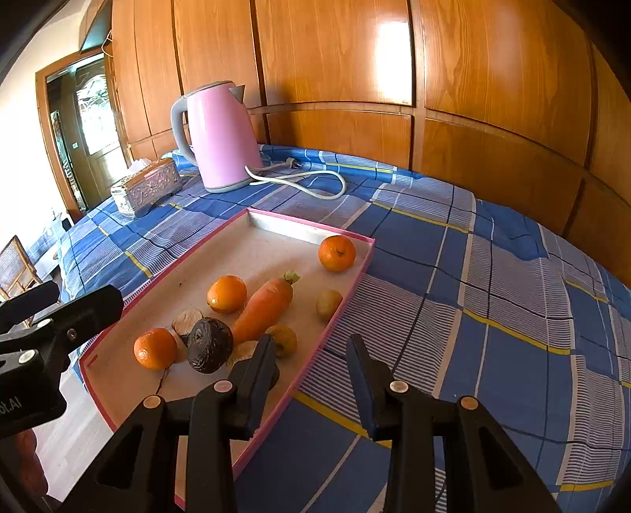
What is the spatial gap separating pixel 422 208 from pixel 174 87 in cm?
93.0

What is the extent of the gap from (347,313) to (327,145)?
0.444 meters

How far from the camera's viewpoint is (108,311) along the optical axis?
8.6cm

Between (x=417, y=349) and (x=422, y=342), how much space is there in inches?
0.40

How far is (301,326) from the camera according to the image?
21.6 cm

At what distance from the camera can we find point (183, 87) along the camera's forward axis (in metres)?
0.573

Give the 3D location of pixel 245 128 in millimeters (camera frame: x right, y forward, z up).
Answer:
(-135, 426, 306)

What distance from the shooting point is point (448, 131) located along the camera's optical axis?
35.2 cm

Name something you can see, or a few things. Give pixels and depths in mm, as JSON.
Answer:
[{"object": "yellowish fruit", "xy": [284, 339], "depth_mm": 189}]

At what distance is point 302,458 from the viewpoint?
0.436ft

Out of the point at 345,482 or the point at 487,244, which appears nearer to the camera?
the point at 345,482

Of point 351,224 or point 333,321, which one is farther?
point 351,224

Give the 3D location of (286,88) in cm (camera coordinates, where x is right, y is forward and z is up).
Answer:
(-5.6, 45.8, 45.2)

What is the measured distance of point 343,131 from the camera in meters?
0.471

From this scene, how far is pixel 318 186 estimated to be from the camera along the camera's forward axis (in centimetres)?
44.2

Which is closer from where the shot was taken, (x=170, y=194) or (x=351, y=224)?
(x=351, y=224)

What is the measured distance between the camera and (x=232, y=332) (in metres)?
0.190

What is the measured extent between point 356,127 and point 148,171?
0.502 metres
